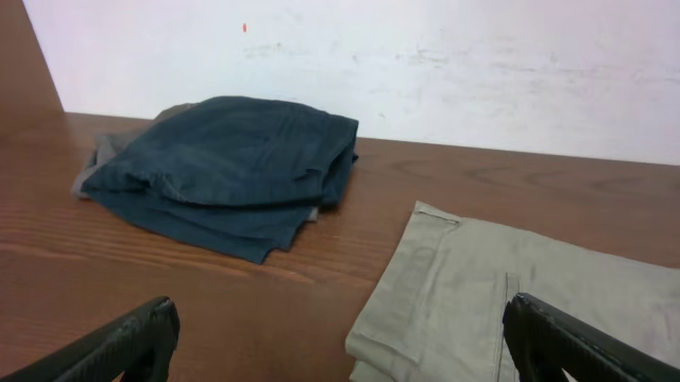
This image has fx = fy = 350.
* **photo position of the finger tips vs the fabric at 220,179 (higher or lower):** lower
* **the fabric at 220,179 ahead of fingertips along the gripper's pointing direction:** 27.9 cm
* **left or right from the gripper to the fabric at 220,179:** left
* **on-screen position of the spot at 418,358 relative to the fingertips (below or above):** below
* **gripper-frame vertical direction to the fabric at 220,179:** down
